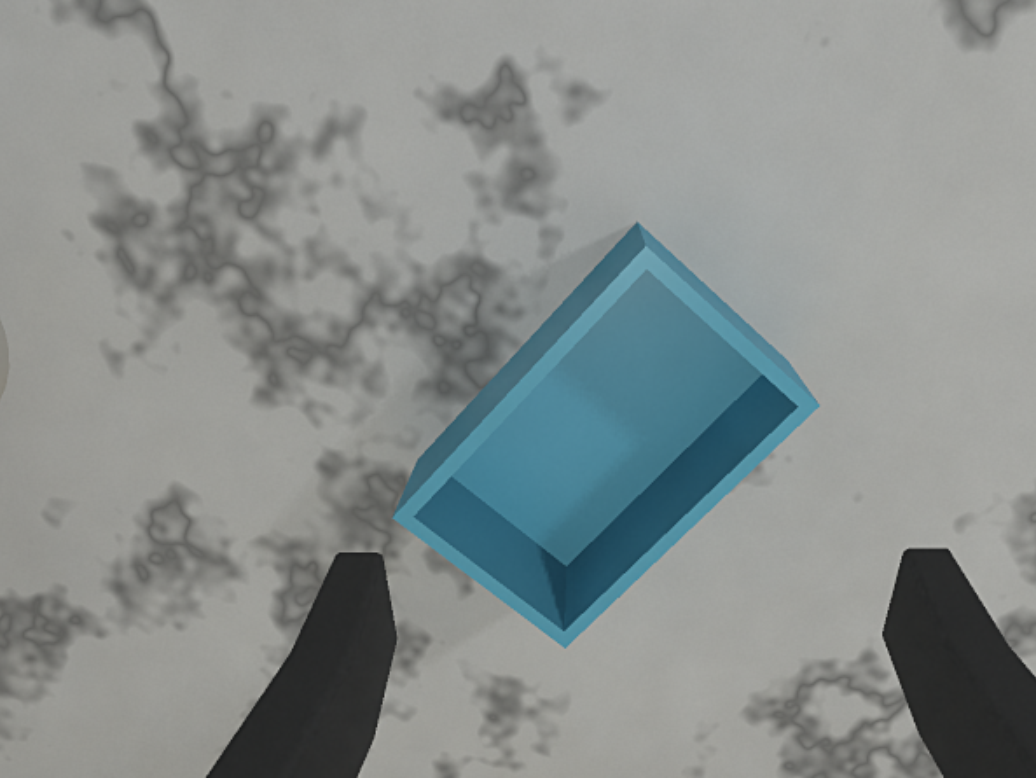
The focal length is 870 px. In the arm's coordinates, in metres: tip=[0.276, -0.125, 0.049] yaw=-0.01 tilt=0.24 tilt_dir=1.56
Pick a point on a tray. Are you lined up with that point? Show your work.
Tray: at (603, 439)
Where the gripper would land: (620, 400)
Offset right in the picture ≈ -0.005 m
Offset up in the picture ≈ -0.012 m
Picture right, in the arm's axes = (cos(yaw), sin(yaw)) = (cos(-0.01), sin(-0.01)) = (1.000, -0.010)
Picture up, in the arm's axes = (-sin(yaw), cos(yaw)) = (0.010, 1.000)
Move = offset right × picture right + offset up × picture up = -0.005 × (1.000, -0.010) + (-0.012) × (0.010, 1.000) = (-0.005, -0.012) m
Goal = tip + move = (0.276, -0.125) + (-0.005, -0.012) = (0.271, -0.137) m
Distance to move = √((-0.005)² + (-0.012)²) = 0.013 m
Lined up (within 0.02 m)? 0.013 < 0.02, so yes
